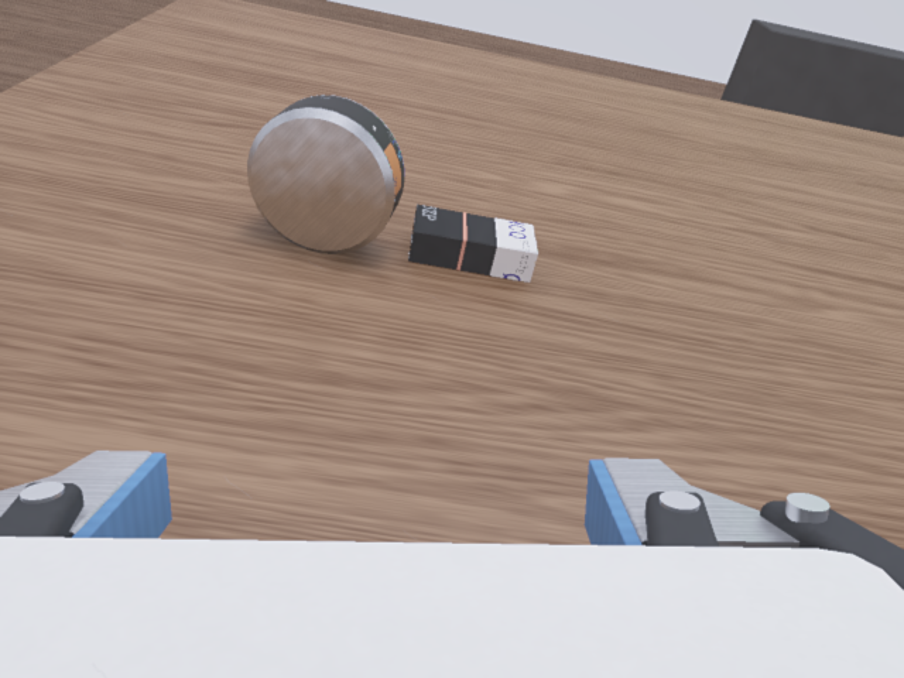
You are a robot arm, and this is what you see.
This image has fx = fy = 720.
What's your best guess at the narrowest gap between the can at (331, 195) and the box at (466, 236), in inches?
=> Roughly 0.6 in.
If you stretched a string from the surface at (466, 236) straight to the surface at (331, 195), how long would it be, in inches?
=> Roughly 3.3 in.
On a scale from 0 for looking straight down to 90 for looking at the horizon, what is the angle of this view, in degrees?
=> Roughly 56 deg.
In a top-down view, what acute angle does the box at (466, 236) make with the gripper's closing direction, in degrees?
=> Roughly 0 deg.
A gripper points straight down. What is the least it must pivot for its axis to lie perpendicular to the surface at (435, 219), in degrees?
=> Roughly 0 deg.
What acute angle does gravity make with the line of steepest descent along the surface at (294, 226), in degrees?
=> Roughly 0 deg.
